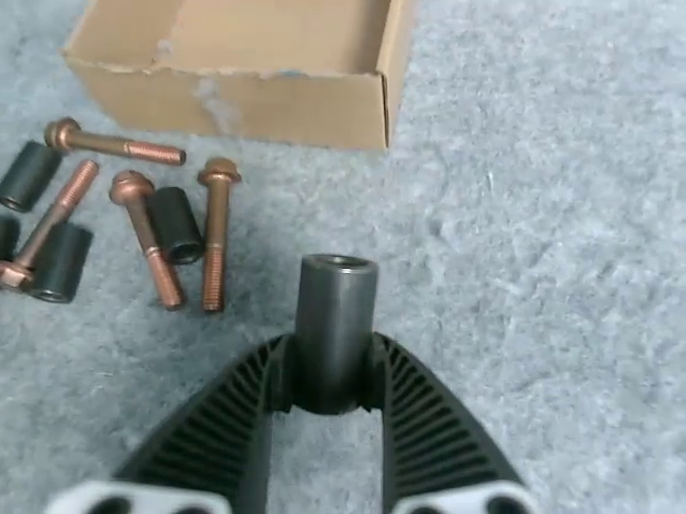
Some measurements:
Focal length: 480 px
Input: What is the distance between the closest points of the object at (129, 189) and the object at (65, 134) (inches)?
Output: 0.6 inches.
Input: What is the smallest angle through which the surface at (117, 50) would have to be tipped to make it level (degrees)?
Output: 89 degrees.
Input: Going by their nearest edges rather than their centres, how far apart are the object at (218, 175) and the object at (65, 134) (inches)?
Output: 0.8 inches.
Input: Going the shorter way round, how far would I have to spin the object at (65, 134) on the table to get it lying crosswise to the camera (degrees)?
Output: 13 degrees.
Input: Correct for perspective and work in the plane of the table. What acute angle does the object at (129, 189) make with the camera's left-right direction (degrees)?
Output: 68 degrees.
